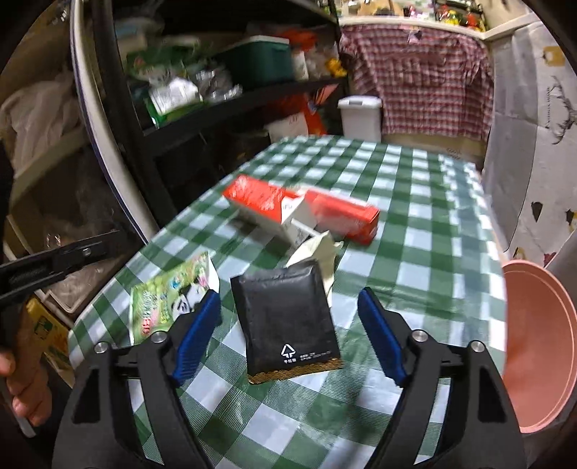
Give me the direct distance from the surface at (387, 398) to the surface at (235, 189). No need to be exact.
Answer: 28 centimeters.
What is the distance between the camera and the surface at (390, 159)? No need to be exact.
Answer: 39 centimeters.
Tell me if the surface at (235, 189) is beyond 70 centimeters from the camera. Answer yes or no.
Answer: No.
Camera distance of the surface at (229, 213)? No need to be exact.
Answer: 33 centimeters.
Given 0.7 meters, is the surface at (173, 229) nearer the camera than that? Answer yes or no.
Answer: Yes.
